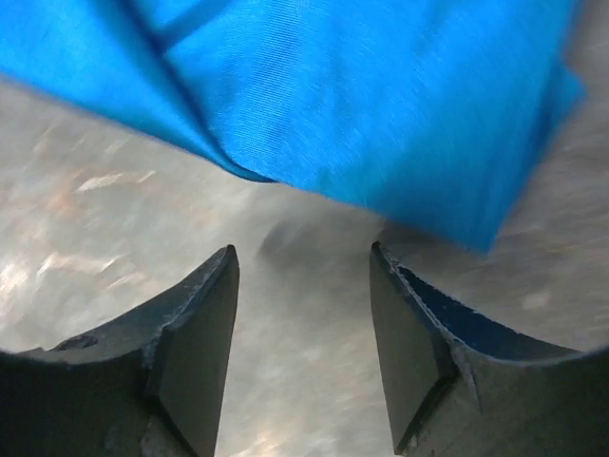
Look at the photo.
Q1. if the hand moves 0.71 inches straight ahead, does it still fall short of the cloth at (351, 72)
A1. yes

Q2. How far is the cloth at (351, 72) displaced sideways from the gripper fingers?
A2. Estimate: 1.5 centimeters to the right.

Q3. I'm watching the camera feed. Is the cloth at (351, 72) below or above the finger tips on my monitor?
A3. The cloth at (351, 72) appears above the finger tips in the shot.

